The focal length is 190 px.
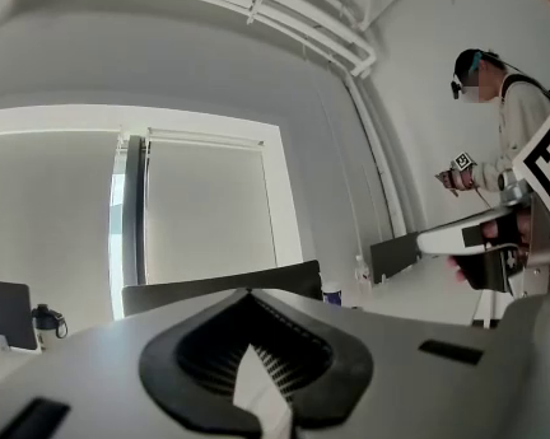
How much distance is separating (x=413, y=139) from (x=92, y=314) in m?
2.80

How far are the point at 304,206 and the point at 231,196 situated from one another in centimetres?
40.6

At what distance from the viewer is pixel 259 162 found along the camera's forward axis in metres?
1.17

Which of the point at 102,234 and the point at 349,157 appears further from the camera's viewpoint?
the point at 349,157

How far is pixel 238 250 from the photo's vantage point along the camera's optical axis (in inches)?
38.93

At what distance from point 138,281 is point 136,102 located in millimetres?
828

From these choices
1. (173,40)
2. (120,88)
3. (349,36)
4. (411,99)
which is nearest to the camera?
(120,88)

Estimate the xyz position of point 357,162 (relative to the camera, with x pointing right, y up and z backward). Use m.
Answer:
(0.680, 0.456, -1.486)

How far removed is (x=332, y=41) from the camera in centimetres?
134.3

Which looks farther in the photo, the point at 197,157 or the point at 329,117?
the point at 329,117

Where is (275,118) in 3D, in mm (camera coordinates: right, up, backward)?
(15, 608, -1067)

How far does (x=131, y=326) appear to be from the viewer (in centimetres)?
6.3

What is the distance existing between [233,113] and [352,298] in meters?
1.17

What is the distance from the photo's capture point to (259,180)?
1.14 meters

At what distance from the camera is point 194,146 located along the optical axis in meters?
0.95

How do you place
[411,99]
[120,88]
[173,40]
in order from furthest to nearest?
[411,99], [173,40], [120,88]

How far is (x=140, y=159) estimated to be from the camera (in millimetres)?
799

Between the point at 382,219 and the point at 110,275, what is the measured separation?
6.004ft

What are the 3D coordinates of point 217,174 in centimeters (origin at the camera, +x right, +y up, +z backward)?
(-31.7, 24.5, -100.0)

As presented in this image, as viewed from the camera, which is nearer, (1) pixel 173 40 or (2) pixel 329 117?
(1) pixel 173 40

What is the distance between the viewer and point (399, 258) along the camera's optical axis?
1295 mm

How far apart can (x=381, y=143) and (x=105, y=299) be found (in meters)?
2.29

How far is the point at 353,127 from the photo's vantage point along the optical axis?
1.61 meters
